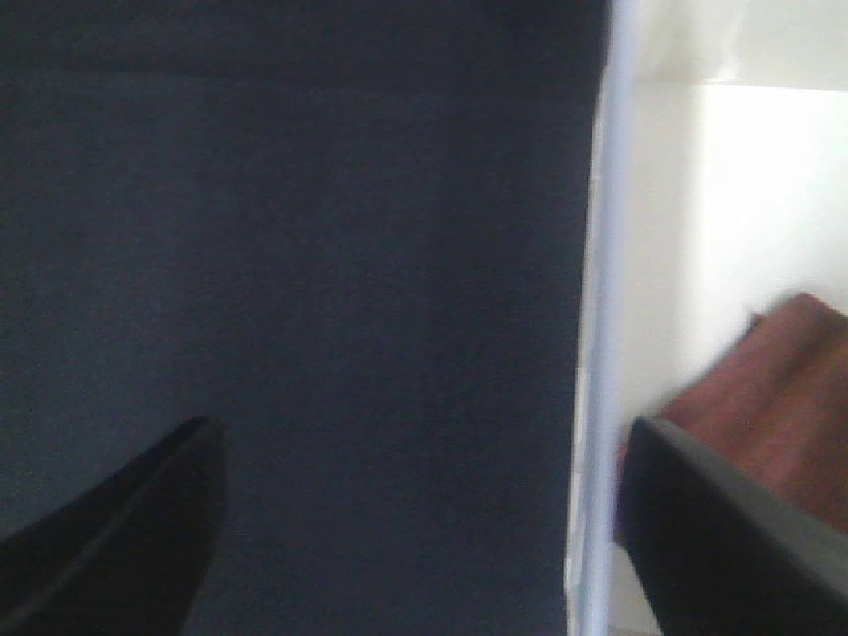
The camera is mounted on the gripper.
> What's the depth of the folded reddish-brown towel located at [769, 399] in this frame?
Around 37.1 centimetres.
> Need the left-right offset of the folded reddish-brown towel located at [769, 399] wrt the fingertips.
About 19.6 centimetres right.
